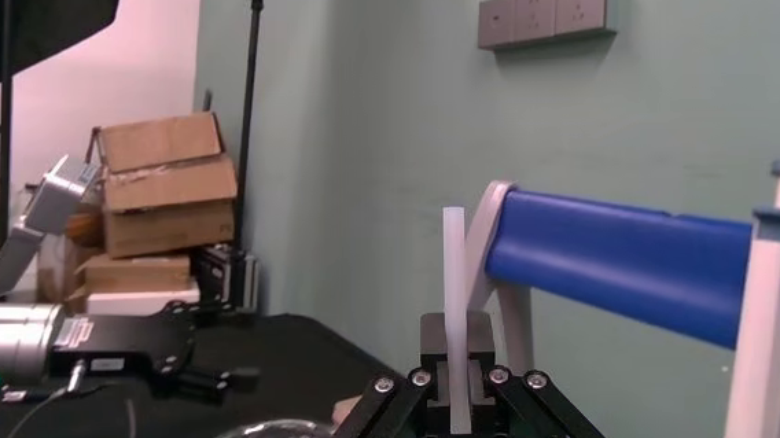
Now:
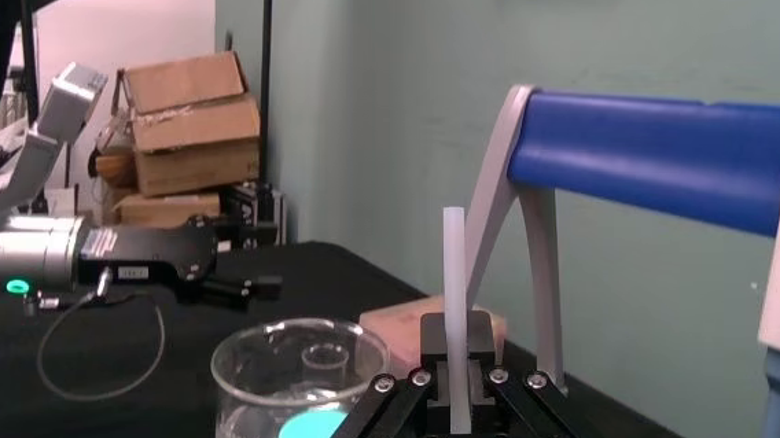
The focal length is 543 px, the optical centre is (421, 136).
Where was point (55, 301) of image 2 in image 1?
[21, 394]
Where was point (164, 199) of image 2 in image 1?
[131, 261]
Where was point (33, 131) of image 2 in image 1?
[19, 223]
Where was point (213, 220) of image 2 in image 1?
[191, 305]
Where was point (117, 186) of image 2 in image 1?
[82, 244]
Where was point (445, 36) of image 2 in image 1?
[424, 109]
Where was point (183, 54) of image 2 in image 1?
[160, 111]
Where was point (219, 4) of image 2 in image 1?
[199, 63]
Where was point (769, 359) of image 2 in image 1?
out of view
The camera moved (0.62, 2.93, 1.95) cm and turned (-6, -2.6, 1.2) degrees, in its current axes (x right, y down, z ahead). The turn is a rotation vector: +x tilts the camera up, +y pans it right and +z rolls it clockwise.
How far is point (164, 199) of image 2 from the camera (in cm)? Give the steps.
Same point in image 1: (131, 261)
Lens distortion: small
With the camera's turn undone = (131, 261) rotated by (6, 2.6, -1.2) degrees = (169, 206)
Parallax in y = 206 - 199 = 7 px, too small to triangulate
Depth ≈ 178.1 cm
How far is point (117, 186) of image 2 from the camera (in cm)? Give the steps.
Same point in image 1: (82, 244)
Lens distortion: small
With the camera's turn undone = (82, 244) rotated by (6, 2.6, -1.2) degrees = (122, 190)
Parallax in x = 122 - 117 = 5 px, too small to triangulate
Depth ≈ 205.5 cm
